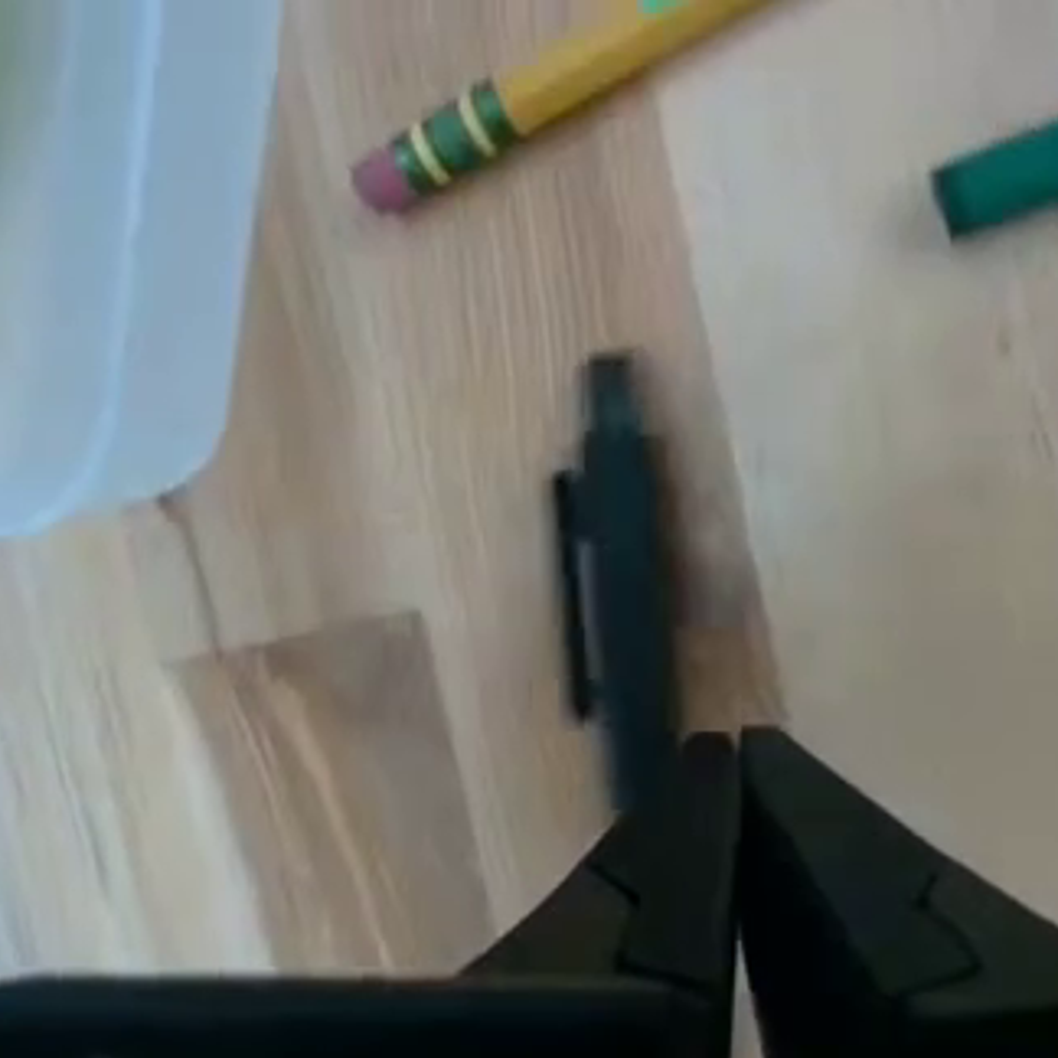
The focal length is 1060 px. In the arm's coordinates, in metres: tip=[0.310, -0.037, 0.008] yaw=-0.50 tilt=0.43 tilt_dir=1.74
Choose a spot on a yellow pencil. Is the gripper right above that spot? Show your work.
Yellow pencil: at (524, 99)
Where the gripper would land: (770, 755)
Error right in the picture ~ -0.026 m
Error up in the picture ~ 0.077 m
Picture right, in the arm's axes = (cos(yaw), sin(yaw)) = (cos(-0.50), sin(-0.50)) = (0.878, -0.479)
Picture up, in the arm's axes = (-sin(yaw), cos(yaw)) = (0.479, 0.878)
Move = error right * picture right + error up * picture up = -0.026 * (0.878, -0.479) + 0.077 * (0.479, 0.878) = (0.014, 0.080) m
Goal = tip + move = (0.310, -0.037) + (0.014, 0.080) = (0.324, 0.043) m
Distance to move = sqrt(0.014**2 + 0.080**2) = 0.081 m
Lined up (within 0.02 m)? 0.081 >= 0.02, so no
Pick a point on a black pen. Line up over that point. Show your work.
Black pen: at (618, 684)
Where the gripper would land: (770, 755)
Error right in the picture ~ -0.017 m
Error up in the picture ~ 0.009 m
Picture right, in the arm's axes = (cos(yaw), sin(yaw)) = (cos(-0.50), sin(-0.50)) = (0.878, -0.479)
Picture up, in the arm's axes = (-sin(yaw), cos(yaw)) = (0.479, 0.878)
Move = error right * picture right + error up * picture up = -0.017 * (0.878, -0.479) + 0.009 * (0.479, 0.878) = (-0.011, 0.016) m
Goal = tip + move = (0.310, -0.037) + (-0.011, 0.016) = (0.299, -0.021) m
Distance to move = sqrt((-0.011)**2 + 0.016**2) = 0.019 m
Lined up before moving (within 0.02 m)? 0.019 < 0.02, so yes
